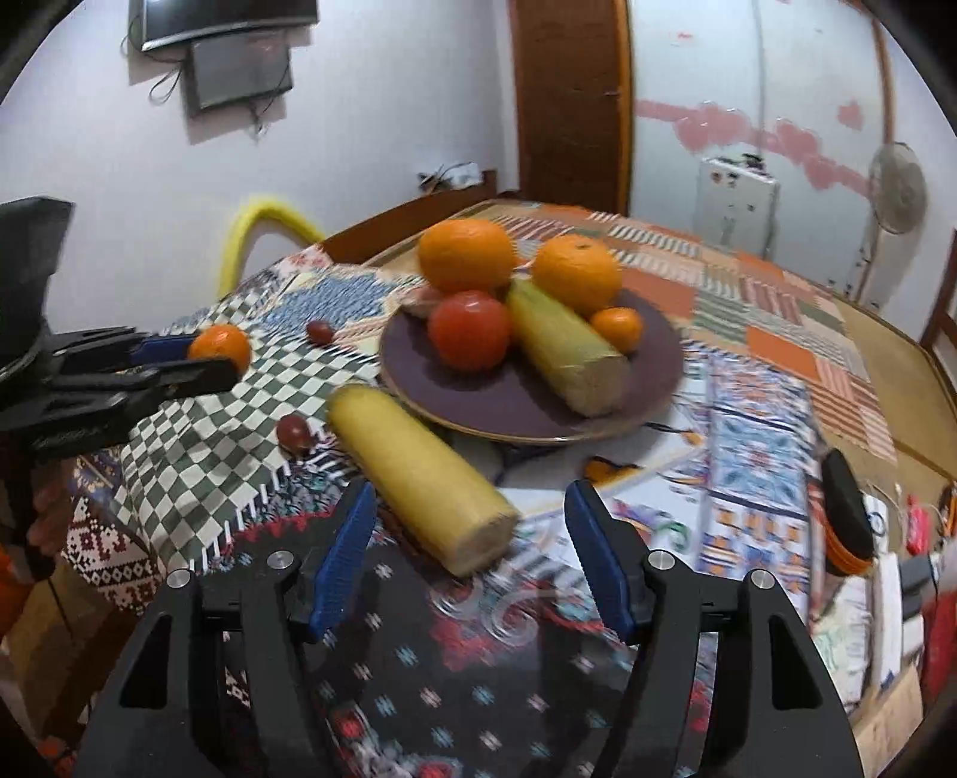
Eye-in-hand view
If a tool must reach the small orange seen at x=619, y=325 from the side facing the red tomato seen at x=470, y=328, is that left or right, from the camera's view? Left
Would moving the gripper rightward in the image take it from the small orange seen at x=619, y=325 toward the red tomato seen at x=470, y=328? No
